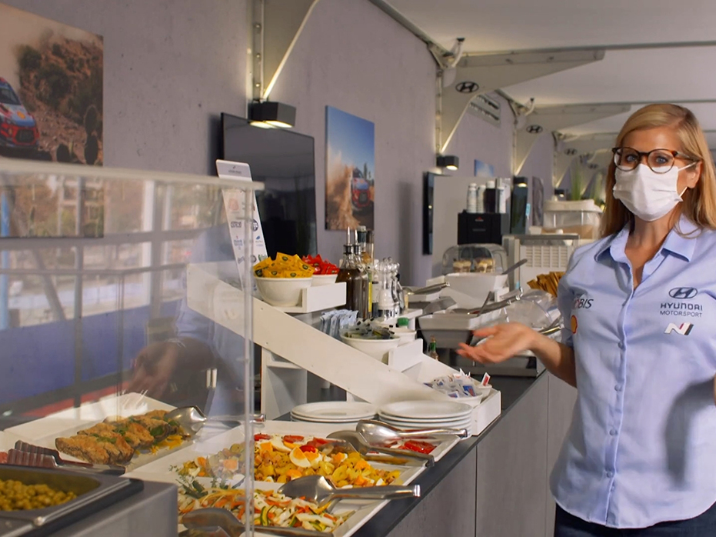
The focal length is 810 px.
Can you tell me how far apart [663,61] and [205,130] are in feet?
19.3

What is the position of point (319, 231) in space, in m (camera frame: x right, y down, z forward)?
(-0.26, -0.25, 5.45)

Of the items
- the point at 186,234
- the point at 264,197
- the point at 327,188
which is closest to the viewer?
the point at 186,234

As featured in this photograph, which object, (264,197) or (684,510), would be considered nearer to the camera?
(684,510)

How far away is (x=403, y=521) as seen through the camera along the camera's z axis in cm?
159

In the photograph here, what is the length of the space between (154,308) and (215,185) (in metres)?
0.19

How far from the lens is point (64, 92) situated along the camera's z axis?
10.1ft

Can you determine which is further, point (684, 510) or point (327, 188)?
point (327, 188)

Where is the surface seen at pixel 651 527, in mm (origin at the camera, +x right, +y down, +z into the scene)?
(590, 521, 1609)

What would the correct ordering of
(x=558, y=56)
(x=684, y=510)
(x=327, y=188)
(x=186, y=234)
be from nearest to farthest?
(x=186, y=234) → (x=684, y=510) → (x=327, y=188) → (x=558, y=56)

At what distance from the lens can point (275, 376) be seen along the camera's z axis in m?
2.75

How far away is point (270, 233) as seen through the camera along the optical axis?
4.66 m

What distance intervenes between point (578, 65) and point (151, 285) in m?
7.30

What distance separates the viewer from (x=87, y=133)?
3.20 metres

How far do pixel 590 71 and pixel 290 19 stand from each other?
5346mm

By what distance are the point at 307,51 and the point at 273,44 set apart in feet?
2.14

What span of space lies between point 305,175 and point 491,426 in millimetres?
3052

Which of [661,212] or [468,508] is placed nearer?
[661,212]

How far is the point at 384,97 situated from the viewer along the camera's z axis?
6626 mm

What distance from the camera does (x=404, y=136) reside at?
23.4ft

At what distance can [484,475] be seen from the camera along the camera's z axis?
7.28 feet

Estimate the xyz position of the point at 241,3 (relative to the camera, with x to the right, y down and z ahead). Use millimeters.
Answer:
(-623, -1426, 4412)

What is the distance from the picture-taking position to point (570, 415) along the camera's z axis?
3731mm
